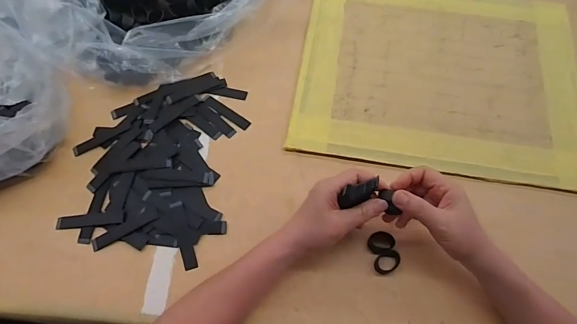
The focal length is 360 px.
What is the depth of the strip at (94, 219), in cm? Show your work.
Edges: (56, 223), (123, 217)
True size ≈ 9.1 cm
Size in pixels = √((123 - 56)² + (223 - 217)²) = 67 px
Depth = focal length · true size / size in pixels = 360 · 9.1 / 67 = 48.9 cm
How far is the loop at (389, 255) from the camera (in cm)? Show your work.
Edges: (373, 262), (400, 262)
True size ≈ 3.4 cm
Size in pixels = 400 - 373 = 27 px
Depth = focal length · true size / size in pixels = 360 · 3.4 / 27 = 45.3 cm
